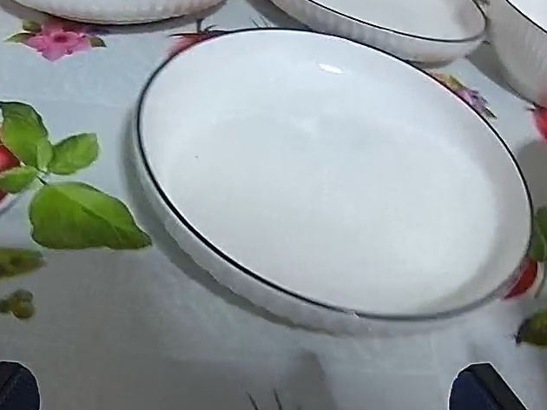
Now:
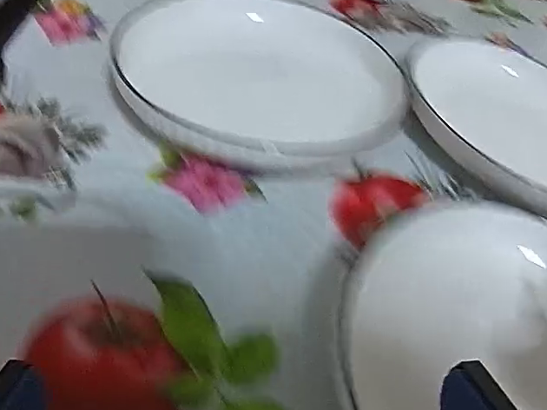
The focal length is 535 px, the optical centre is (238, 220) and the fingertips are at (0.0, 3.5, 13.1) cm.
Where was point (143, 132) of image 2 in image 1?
[9, 9]
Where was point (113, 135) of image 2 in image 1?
out of view
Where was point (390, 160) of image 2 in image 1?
[233, 23]
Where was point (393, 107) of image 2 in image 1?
out of view
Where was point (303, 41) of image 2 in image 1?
out of view
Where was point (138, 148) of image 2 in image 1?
[4, 21]
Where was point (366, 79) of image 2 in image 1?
out of view
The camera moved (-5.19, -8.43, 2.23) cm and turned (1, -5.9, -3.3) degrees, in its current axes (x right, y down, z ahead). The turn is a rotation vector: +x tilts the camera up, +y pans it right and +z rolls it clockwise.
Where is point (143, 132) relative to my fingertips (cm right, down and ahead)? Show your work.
Match in image 1: (9, 9)
Lens distortion: too large to triangulate
Estimated depth: about 28.9 cm
Right of the camera: about -5.3 cm
Down from the camera: about -4.9 cm
From the fingertips = (right, down, depth) - fingertips = (-5.3, -4.9, 28.9) - (0.0, 3.5, 13.1) = (-5.3, -8.4, 15.8) cm
Between the fingers? no
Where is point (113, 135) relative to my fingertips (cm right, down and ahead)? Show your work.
Match in image 1: out of view, so can't triangulate
Estimated depth: about 28.4 cm
Right of the camera: about -6.8 cm
Down from the camera: about -4.6 cm
From the fingertips = (right, down, depth) - fingertips = (-6.8, -4.6, 28.4) - (0.0, 3.5, 13.1) = (-6.8, -8.1, 15.3) cm
Between the fingers? no
